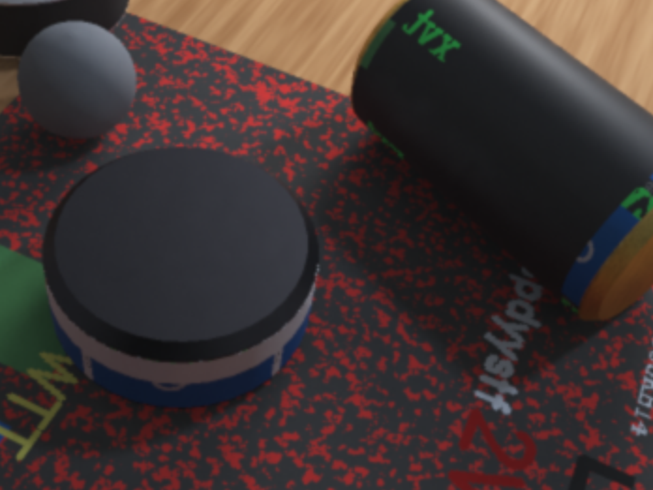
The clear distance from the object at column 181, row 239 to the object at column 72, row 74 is 0.030 metres.
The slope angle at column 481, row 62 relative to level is 26°.
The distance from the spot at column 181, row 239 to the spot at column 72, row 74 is 0.081 metres.
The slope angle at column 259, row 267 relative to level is 0°.
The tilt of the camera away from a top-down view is 40°.
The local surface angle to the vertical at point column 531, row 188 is 27°.
